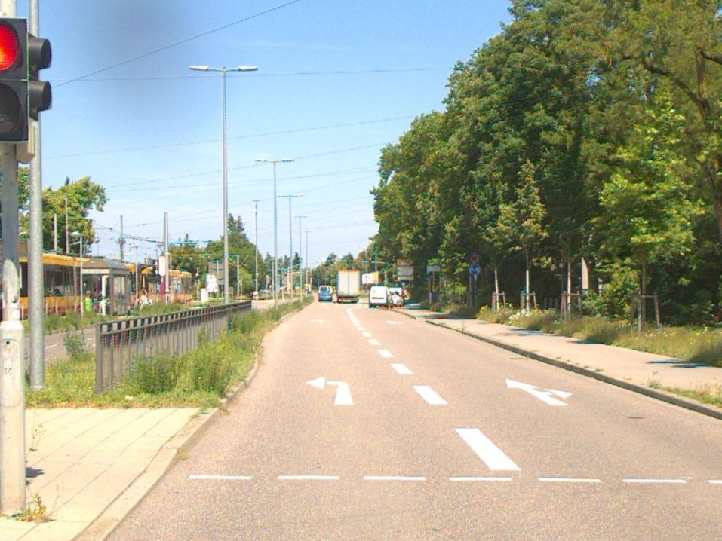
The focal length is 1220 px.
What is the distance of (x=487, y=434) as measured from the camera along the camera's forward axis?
12761 millimetres

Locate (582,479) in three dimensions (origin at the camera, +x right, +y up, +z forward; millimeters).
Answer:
(1778, -1601, 9754)

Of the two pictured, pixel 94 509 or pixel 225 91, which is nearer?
pixel 94 509

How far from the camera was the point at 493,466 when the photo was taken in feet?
34.3

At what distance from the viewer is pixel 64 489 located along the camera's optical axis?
877 cm

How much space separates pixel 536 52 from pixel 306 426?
47802mm

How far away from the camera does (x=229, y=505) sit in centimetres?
857

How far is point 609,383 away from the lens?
66.7ft

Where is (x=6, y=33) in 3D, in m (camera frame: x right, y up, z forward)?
(-2.18, 1.39, 7.50)

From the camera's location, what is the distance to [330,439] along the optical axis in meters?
12.2

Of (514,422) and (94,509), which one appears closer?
(94,509)

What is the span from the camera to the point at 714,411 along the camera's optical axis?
15.1 meters

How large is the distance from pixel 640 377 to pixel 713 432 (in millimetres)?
6664

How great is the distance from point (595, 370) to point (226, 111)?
74.8 ft

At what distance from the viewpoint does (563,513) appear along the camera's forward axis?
839 cm

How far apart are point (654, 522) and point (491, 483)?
1799 mm

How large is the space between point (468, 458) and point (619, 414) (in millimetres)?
4685

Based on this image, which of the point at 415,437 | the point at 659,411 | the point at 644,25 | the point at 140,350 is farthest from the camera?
the point at 644,25

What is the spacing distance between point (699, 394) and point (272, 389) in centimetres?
630

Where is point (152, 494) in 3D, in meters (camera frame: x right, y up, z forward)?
(-1.51, -1.55, 8.80)

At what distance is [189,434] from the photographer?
38.7 feet

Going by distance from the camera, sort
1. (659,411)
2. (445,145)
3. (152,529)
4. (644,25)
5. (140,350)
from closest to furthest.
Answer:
1. (152,529)
2. (659,411)
3. (140,350)
4. (644,25)
5. (445,145)

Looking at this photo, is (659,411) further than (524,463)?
Yes
